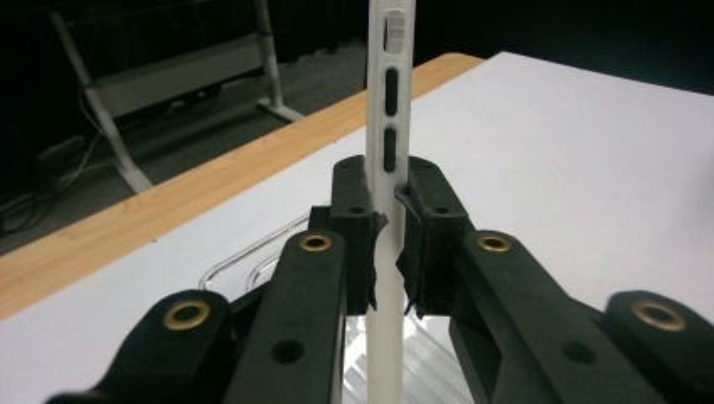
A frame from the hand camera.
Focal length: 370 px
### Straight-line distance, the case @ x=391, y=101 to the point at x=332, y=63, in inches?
96.0 in

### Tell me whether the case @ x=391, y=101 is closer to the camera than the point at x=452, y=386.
Yes

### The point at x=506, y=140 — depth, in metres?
0.400 m

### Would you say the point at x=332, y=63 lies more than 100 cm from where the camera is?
Yes

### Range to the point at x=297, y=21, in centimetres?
219.9 cm

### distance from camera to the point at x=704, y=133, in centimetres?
40.4 cm

